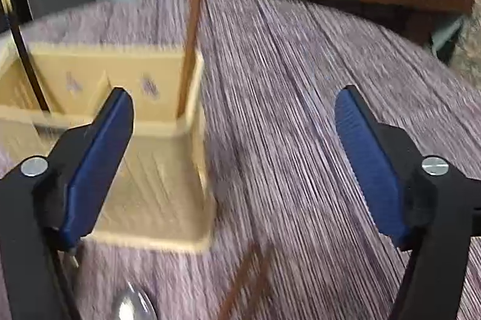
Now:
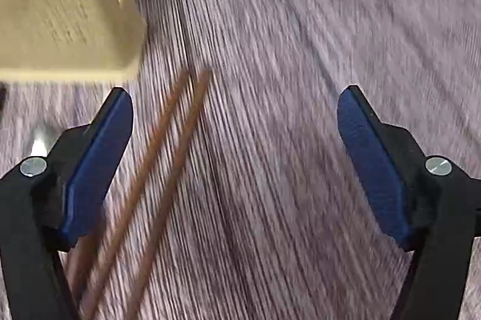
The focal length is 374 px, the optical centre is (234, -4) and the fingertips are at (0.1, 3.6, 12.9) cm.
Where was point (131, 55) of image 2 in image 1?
[204, 230]
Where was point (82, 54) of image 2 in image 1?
[162, 225]
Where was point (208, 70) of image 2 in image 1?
[271, 246]
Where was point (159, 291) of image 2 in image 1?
out of view
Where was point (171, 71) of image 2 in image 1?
[239, 245]
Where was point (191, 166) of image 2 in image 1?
out of view
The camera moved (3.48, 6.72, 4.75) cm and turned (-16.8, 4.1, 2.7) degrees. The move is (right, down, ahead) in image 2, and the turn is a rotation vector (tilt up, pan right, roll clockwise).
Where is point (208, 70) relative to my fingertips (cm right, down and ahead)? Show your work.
In image 1: (271, 246)
Lens distortion: too large to triangulate
Estimated depth ≈ 24.8 cm
Right of the camera = (x - centre x) · depth / focal length = (208 - 234) · 24.8 / 374 = -1.7 cm
Down from the camera = (y - centre y) · depth / focal length = (70 - (-4)) · 24.8 / 374 = 4.9 cm
Offset = (right, down, depth) - fingertips = (-1.7, 4.9, 24.8) - (0.1, 3.6, 12.9) = (-1.8, 1.3, 11.9) cm
Would closing now pinch that exact spot? no
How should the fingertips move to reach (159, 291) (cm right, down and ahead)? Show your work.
In image 1: out of view, so can't triangulate
Estimated depth ≈ 14.3 cm
Right of the camera ≈ -3.8 cm
Down from the camera ≈ 15.1 cm
Offset = (right, down, depth) - fingertips = (-3.8, 15.1, 14.3) - (0.1, 3.6, 12.9) = (-3.9, 11.5, 1.4) cm
Would closing now pinch that exact spot? no
